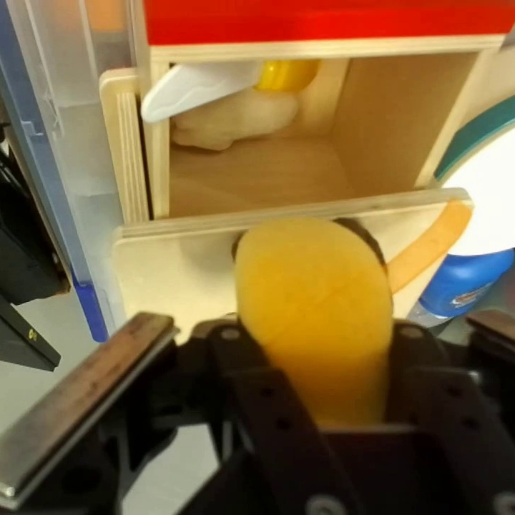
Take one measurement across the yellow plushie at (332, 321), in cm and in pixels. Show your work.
Real span: about 3.6 cm
Endpoints: (247, 329), (392, 316)
Span in the image = sqrt((392 - 247)^2 + (329 - 316)^2) = 146 px
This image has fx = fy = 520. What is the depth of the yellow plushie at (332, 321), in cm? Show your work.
Depth = focal length * real span / span in the image = 520 * 3.6 / 146 = 12.8 cm
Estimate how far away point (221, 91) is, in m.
0.18
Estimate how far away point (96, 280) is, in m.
0.43
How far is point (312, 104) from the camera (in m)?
0.29
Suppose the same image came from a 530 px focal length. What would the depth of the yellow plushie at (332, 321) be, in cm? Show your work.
Depth = focal length * real span / span in the image = 530 * 3.6 / 146 = 13.1 cm
